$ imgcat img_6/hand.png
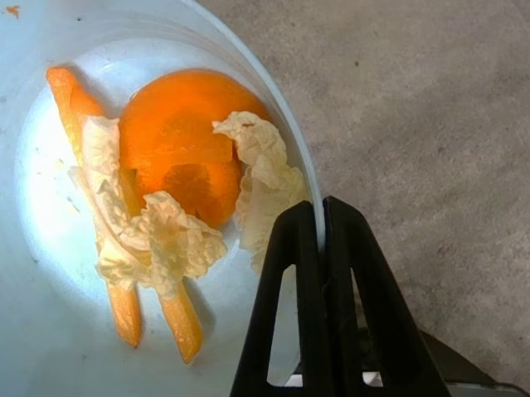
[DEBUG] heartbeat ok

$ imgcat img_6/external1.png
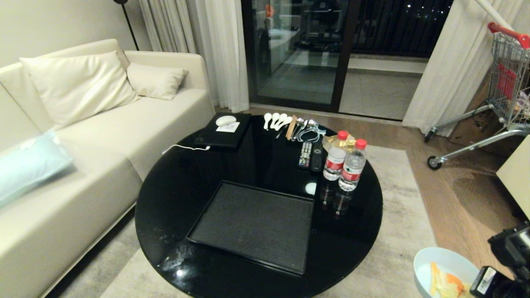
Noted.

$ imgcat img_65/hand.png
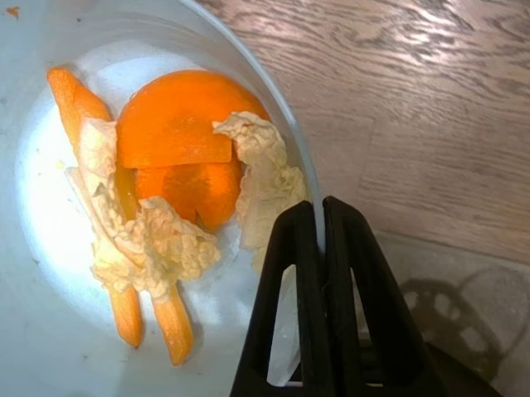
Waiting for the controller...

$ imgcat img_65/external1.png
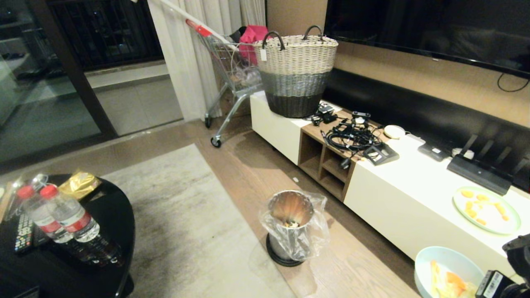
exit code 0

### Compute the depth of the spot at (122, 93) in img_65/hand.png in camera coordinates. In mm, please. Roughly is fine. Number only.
164

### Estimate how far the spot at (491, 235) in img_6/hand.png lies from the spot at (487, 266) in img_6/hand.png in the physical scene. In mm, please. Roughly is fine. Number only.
44

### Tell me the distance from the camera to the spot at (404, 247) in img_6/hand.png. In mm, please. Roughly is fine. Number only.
741

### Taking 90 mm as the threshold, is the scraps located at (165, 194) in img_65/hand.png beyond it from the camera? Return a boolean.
True

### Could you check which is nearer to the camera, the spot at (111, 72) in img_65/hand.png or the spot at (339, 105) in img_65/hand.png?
spot at (111, 72) in img_65/hand.png

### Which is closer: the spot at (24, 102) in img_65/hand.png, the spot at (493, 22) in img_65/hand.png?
spot at (24, 102) in img_65/hand.png

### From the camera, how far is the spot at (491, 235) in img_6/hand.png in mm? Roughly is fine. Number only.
723

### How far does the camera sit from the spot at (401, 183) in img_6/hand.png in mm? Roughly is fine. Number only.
724

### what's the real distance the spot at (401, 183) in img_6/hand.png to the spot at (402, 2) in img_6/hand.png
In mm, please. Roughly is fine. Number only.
227

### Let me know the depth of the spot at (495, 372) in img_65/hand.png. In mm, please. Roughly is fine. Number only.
699

